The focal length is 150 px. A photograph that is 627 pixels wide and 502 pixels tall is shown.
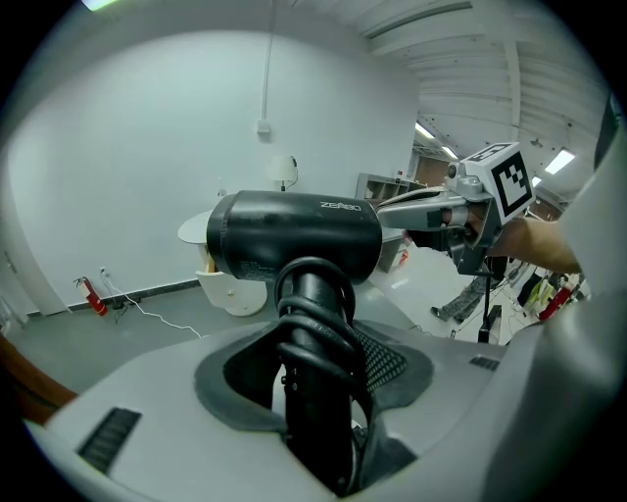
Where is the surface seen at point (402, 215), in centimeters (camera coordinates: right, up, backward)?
(10.0, 4.1, -15.0)

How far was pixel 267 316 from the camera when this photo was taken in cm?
111.1

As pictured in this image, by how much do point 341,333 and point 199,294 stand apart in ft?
5.221

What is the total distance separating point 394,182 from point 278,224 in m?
2.003

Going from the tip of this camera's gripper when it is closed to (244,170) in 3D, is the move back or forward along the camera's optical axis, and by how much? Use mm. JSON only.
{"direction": "forward", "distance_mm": 878}

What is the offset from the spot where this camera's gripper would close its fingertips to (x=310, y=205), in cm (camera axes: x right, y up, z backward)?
(-1.1, 8.9, -0.1)

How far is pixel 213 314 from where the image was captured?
1.036 metres

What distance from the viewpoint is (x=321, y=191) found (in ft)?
4.501

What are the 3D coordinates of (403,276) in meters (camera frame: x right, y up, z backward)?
(1.345, -0.388, -2.007)

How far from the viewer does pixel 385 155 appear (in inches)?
57.83

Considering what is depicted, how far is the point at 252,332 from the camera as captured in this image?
0.278 feet

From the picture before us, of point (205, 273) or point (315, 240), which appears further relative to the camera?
point (205, 273)

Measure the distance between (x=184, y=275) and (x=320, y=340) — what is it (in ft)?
5.413

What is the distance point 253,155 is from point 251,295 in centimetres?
99.7

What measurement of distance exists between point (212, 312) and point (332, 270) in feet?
4.516

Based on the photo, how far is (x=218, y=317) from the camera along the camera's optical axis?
1025mm

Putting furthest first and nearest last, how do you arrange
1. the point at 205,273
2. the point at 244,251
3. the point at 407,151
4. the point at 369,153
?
the point at 407,151, the point at 369,153, the point at 205,273, the point at 244,251

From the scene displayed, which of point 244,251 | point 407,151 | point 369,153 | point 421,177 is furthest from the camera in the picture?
point 421,177

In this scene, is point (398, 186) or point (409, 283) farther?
point (409, 283)

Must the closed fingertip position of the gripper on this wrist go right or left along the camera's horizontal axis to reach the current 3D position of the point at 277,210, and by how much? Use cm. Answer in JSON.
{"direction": "left", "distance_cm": 3.5}

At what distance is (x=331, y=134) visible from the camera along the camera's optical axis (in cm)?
111.2

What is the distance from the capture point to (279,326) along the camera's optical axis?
0.315 ft

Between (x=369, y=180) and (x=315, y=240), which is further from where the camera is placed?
(x=369, y=180)

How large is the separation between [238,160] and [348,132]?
1.016 meters

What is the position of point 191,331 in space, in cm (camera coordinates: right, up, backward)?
(-95.3, -63.1, -87.3)

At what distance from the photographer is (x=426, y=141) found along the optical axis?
11.554ft

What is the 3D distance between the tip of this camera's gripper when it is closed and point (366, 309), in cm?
127.8
